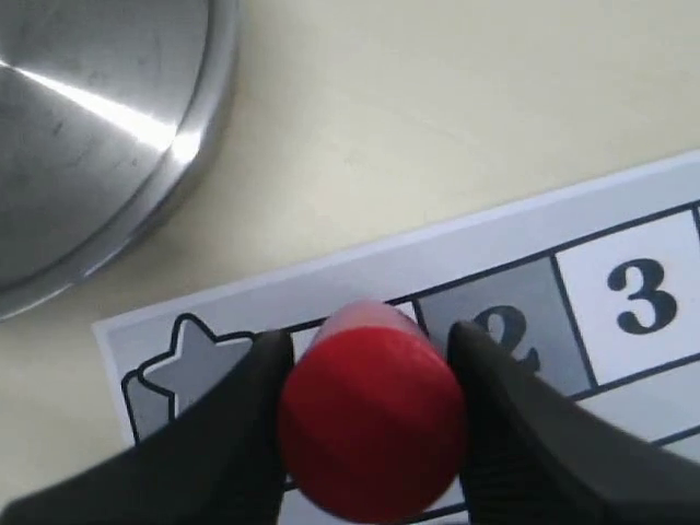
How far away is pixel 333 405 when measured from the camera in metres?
0.094

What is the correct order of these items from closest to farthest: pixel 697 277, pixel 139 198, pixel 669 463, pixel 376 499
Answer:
pixel 669 463 → pixel 376 499 → pixel 139 198 → pixel 697 277

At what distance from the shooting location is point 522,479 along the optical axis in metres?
0.071

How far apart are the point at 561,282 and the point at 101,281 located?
15.1 cm

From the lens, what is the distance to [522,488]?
0.234ft

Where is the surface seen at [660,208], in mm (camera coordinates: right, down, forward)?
(99, -10, 174)

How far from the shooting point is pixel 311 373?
0.311 feet

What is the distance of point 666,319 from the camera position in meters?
0.171

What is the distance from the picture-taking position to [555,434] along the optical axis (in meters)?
0.072

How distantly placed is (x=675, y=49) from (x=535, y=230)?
2.97 inches

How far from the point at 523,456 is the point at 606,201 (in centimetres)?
12.7

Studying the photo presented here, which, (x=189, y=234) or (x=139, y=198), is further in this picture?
(x=189, y=234)

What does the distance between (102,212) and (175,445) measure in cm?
12.9

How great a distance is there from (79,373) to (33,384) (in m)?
0.016

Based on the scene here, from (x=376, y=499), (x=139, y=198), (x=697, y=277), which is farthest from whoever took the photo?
(x=697, y=277)

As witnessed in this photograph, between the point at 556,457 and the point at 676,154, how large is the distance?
5.80 inches

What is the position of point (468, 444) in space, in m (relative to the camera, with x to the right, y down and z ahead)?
(0.021, 0.036, 0.097)

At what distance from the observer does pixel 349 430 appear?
0.093 meters

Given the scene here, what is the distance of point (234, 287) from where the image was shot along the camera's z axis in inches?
7.03

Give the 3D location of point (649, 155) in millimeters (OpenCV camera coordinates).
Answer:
(97, -27, 176)

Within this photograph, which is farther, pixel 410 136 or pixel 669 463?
pixel 410 136

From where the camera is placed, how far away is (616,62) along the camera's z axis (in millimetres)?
179
